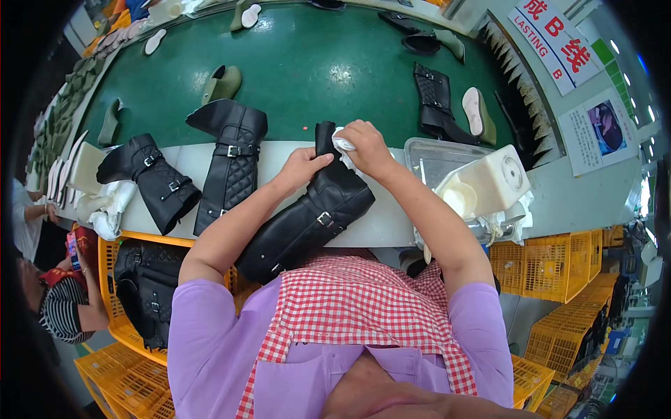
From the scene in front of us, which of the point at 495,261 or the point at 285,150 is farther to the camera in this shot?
the point at 495,261

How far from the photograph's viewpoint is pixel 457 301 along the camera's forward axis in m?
0.266

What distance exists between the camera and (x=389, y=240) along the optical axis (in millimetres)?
496

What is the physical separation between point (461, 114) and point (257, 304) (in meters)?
0.851

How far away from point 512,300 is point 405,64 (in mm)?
2150

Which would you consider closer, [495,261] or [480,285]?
[480,285]

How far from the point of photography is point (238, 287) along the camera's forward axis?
571 mm

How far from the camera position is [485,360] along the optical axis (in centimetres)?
16.9

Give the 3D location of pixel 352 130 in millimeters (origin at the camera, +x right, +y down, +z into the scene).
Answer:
(16, -137, 366)

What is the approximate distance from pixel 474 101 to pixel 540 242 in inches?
42.53

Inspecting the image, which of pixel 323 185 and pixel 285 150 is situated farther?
pixel 285 150

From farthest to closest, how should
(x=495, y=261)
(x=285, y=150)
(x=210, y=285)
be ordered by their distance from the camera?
(x=495, y=261) > (x=285, y=150) > (x=210, y=285)

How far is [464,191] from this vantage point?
1.550ft

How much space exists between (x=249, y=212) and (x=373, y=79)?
0.583 m

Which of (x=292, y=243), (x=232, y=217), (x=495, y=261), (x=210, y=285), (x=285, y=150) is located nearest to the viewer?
(x=210, y=285)

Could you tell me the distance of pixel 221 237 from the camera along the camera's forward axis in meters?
0.301

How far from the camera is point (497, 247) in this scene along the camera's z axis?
4.465 ft

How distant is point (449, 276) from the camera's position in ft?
1.060

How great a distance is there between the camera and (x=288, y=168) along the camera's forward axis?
374mm

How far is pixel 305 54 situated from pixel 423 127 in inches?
18.79

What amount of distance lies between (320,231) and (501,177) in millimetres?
416

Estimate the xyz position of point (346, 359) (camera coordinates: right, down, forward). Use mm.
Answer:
(3, 162, 189)

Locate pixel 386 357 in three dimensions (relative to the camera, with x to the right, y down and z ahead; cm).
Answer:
(5.0, 17.2, 20.1)
